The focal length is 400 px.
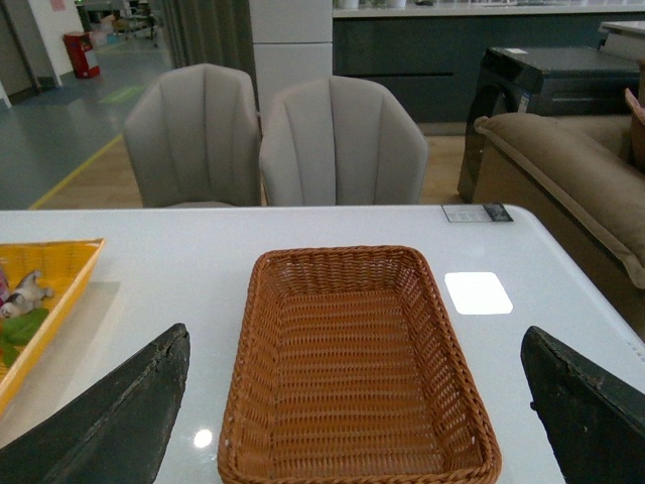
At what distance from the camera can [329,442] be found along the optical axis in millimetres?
412

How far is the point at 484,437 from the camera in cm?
34.8

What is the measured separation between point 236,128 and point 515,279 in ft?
3.24

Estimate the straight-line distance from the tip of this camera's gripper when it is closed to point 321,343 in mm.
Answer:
435

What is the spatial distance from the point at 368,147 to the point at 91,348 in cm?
83.0

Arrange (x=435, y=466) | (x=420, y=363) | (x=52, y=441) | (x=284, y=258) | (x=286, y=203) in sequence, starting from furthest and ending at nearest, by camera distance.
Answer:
(x=286, y=203) > (x=284, y=258) > (x=420, y=363) > (x=435, y=466) > (x=52, y=441)

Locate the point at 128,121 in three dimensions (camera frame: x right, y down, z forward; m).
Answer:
(-0.640, -0.412, 1.314)

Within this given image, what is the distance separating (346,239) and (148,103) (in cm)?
96.9

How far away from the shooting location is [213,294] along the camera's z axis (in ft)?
2.04

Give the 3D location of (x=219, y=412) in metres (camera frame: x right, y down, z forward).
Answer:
(-0.117, 0.188, 0.450)

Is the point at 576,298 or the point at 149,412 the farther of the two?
the point at 576,298

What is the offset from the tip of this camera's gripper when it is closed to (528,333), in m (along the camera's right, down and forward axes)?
(0.043, -0.001, -0.002)

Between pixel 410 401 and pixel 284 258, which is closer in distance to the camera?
pixel 410 401

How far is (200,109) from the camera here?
4.476 feet

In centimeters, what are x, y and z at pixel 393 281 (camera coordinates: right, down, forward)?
(10.7, 5.3, 60.4)

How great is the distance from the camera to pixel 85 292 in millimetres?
626

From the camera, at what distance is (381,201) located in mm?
1164

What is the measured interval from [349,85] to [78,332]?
84.9 centimetres

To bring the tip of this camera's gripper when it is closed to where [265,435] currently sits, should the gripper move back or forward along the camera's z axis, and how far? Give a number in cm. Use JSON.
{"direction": "forward", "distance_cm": 31.0}

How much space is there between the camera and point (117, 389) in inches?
2.89

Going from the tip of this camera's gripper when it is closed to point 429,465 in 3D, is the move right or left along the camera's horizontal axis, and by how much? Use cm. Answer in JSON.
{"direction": "right", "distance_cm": 9.8}

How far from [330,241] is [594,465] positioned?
676 millimetres

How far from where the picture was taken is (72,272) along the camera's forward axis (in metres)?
0.63

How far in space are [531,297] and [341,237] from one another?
0.34 meters

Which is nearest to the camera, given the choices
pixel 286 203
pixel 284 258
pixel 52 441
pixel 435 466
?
pixel 52 441

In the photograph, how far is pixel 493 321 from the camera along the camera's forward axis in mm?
575

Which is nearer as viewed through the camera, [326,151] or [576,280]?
[576,280]
